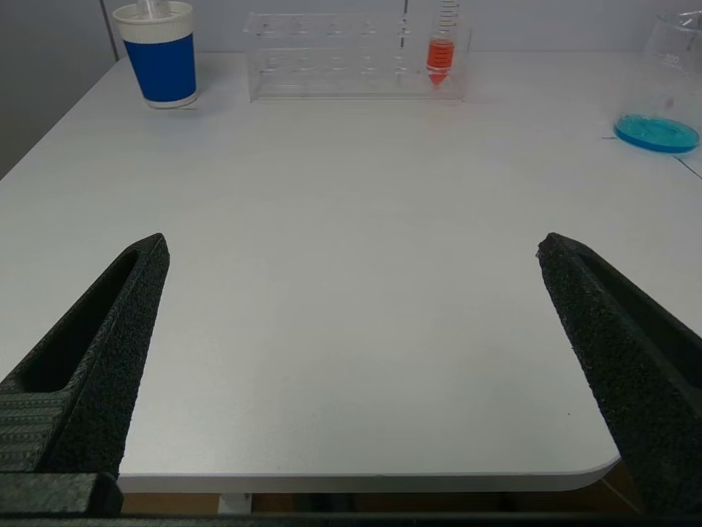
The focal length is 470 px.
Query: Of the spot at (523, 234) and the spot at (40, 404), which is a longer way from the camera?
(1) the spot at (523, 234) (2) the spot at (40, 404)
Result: 1
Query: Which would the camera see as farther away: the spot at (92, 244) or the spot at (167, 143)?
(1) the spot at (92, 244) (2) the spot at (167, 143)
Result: 2
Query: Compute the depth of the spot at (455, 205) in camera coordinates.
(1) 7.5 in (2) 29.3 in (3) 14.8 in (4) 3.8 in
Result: 3
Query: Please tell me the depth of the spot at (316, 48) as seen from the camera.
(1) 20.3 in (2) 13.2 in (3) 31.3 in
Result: 1
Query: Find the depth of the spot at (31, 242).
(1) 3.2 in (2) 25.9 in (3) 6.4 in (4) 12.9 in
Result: 4
